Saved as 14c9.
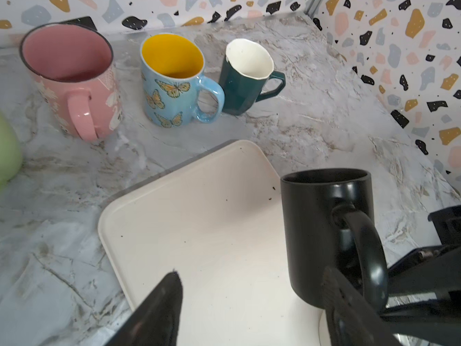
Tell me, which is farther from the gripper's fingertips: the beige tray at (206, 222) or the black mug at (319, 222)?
The beige tray.
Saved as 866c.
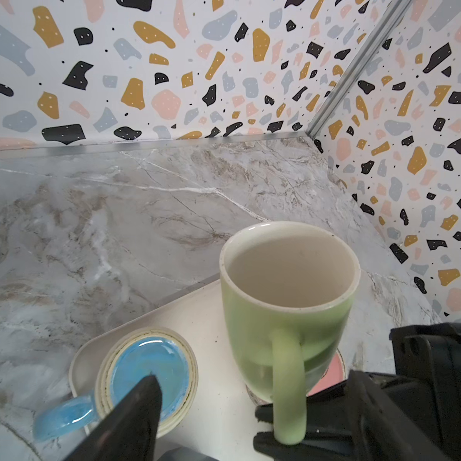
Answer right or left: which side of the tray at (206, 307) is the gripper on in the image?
Right.
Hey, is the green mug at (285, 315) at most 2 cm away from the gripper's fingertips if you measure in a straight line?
No.
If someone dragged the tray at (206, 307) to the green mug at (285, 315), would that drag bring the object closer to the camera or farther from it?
Closer.
